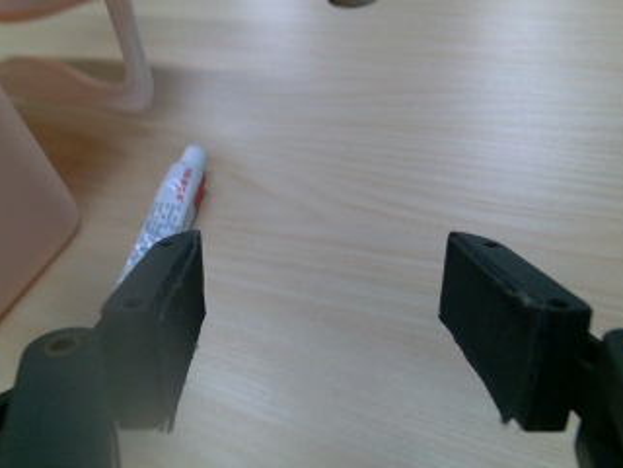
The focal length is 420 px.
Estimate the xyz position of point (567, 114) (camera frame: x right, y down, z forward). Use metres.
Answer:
(0.159, -0.075, 0.272)

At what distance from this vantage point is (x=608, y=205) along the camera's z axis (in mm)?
224

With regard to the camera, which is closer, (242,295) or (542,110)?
(242,295)

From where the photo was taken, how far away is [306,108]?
11.74 inches

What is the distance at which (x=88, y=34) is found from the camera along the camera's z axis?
1.337ft

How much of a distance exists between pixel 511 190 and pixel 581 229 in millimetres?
38

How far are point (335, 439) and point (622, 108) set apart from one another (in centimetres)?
26.3

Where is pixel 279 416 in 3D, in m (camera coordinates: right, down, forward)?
(-0.013, 0.073, 0.168)

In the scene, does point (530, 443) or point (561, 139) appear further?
point (561, 139)

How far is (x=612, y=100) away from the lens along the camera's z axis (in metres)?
0.28

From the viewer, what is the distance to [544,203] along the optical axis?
0.748ft

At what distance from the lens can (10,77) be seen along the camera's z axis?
14.30 inches

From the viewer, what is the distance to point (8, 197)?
0.19 metres

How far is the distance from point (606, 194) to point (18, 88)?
438 mm

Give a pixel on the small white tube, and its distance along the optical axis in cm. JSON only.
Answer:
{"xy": [164, 207], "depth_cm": 22.1}

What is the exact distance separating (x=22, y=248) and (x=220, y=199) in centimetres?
10.5

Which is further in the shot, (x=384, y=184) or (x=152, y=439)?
(x=384, y=184)

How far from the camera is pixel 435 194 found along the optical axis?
0.24 m
